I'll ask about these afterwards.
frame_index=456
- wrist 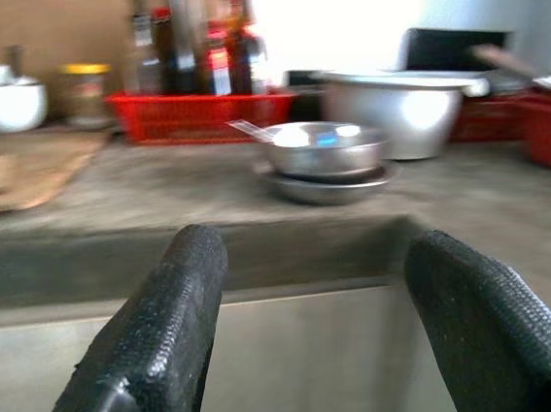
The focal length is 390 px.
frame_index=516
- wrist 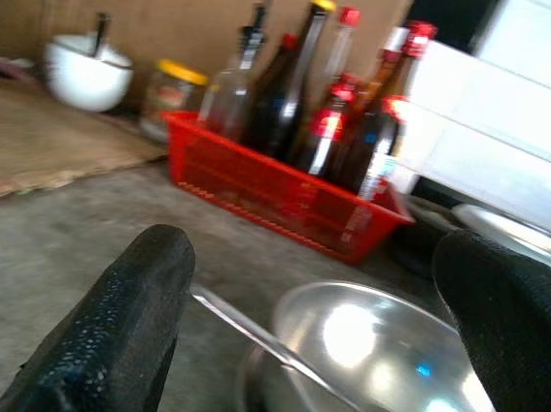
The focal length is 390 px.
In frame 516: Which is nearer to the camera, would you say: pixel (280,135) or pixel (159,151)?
Pixel (280,135)
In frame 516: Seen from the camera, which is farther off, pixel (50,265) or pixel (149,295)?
Pixel (50,265)
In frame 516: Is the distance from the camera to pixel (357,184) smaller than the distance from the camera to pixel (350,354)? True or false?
False
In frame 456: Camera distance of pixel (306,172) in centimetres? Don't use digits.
Forty-one centimetres
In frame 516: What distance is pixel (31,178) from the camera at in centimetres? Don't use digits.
Thirty-four centimetres
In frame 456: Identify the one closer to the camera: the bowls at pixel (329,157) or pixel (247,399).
The bowls at pixel (329,157)
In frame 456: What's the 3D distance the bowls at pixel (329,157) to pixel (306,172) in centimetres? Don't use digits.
Three centimetres
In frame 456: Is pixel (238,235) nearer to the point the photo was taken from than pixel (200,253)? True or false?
False
